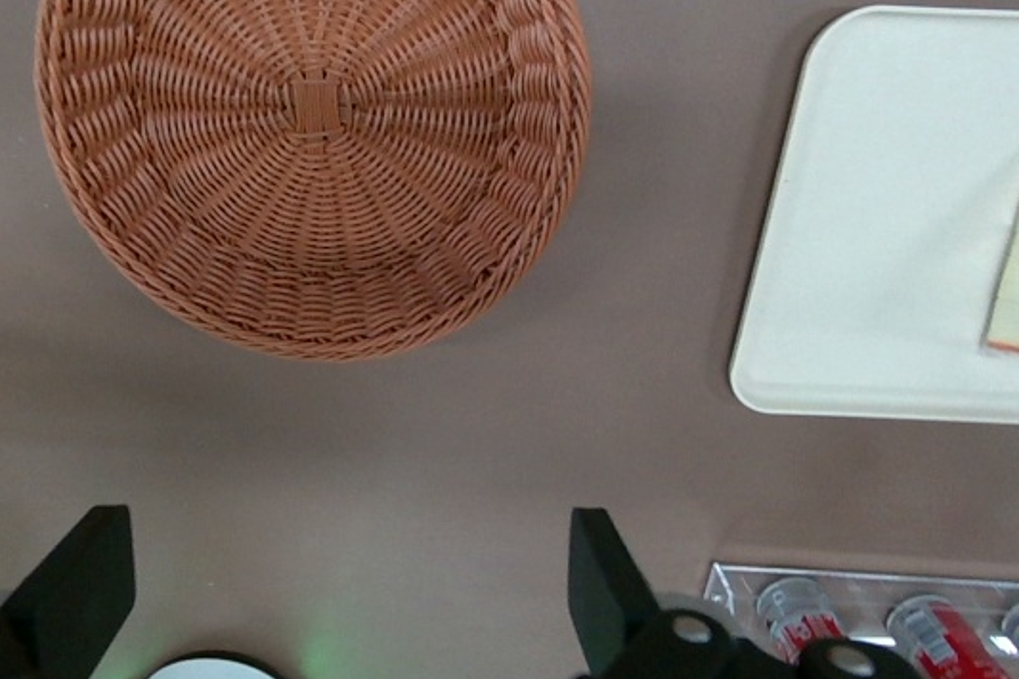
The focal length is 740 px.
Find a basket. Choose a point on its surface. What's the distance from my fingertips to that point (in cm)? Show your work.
Where the fingertips would meet: at (357, 517), depth: about 16.3 cm
Basket: at (316, 64), depth: about 42.0 cm
Ahead = object depth - fingertip depth = 42.0 - 16.3 = 25.7 cm
Right of the fingertips: about -4.2 cm
Down from the fingertips: about -17.5 cm
Straight-line distance = sqrt(ahead^2 + right^2 + down^2) = sqrt(25.7^2 + (-4.2)^2 + (-17.5)^2) = 31.4 cm
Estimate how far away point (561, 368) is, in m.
0.511
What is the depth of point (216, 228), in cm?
46.4
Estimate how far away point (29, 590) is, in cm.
11.5
